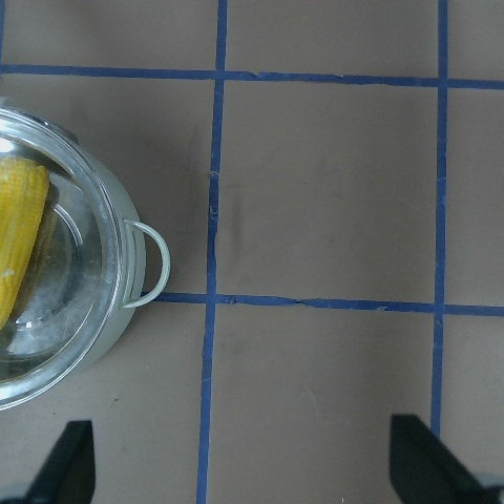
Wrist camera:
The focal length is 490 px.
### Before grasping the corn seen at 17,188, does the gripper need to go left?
Yes

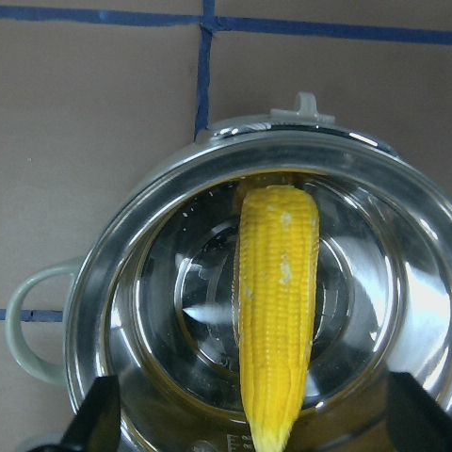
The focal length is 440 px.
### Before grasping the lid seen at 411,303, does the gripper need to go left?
No

